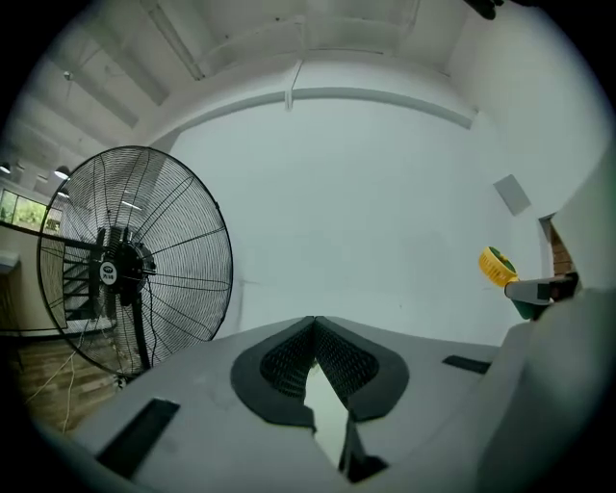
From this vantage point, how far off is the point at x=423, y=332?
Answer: About 0.396 metres.
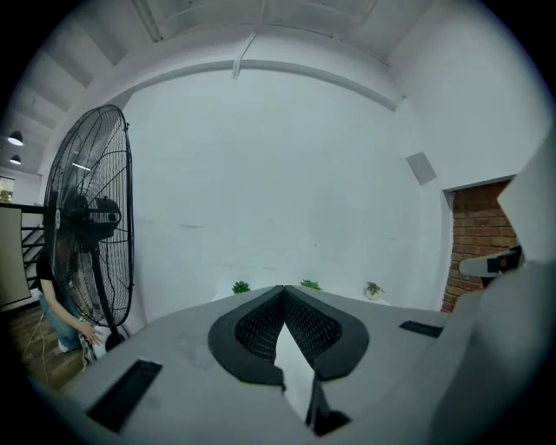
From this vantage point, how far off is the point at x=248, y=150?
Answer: About 0.533 metres.
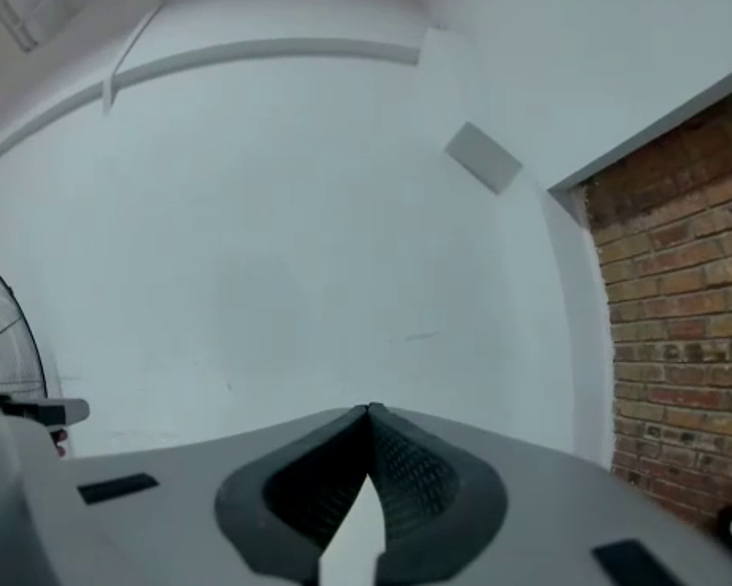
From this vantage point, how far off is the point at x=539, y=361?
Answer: About 0.582 metres.
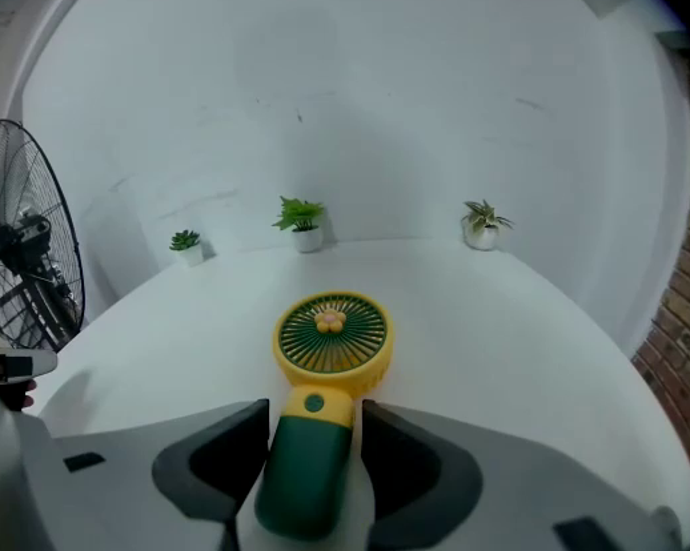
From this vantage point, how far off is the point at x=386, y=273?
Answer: About 0.288 metres.
